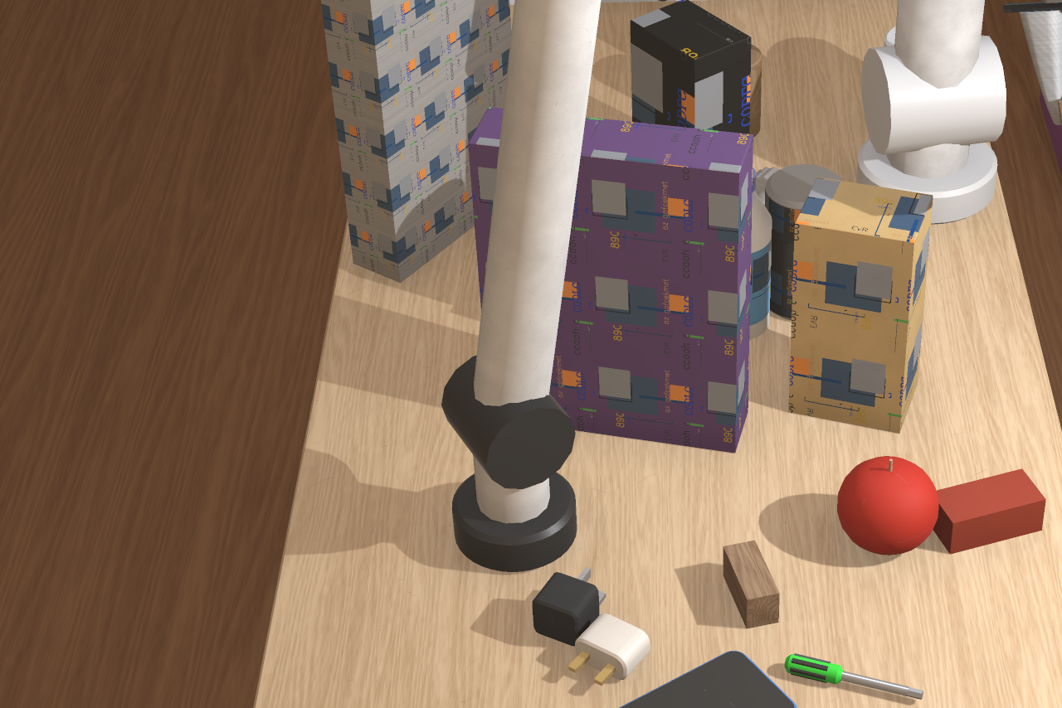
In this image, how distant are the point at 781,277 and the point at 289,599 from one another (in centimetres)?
50.9

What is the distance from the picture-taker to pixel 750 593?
1503 mm

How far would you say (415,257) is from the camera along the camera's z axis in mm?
1878

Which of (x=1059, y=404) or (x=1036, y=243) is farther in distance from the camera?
(x=1036, y=243)

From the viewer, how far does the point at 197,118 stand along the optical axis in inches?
141.96

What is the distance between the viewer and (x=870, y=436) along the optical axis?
5.504 feet

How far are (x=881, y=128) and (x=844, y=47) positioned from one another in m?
0.307

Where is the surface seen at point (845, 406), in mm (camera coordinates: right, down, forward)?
(250, 42, 1681)

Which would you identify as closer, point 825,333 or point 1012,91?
point 825,333

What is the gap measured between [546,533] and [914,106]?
0.556m

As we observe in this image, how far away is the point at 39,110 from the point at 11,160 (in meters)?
0.159

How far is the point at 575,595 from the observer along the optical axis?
59.15 inches

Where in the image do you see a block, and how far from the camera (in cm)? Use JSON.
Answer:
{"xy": [988, 511], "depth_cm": 155.6}

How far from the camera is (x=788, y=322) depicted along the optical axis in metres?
1.802

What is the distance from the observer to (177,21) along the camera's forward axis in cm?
388.3

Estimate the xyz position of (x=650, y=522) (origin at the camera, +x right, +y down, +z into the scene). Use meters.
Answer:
(0.091, 0.129, 1.610)

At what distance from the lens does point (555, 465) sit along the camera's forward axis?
153.2cm
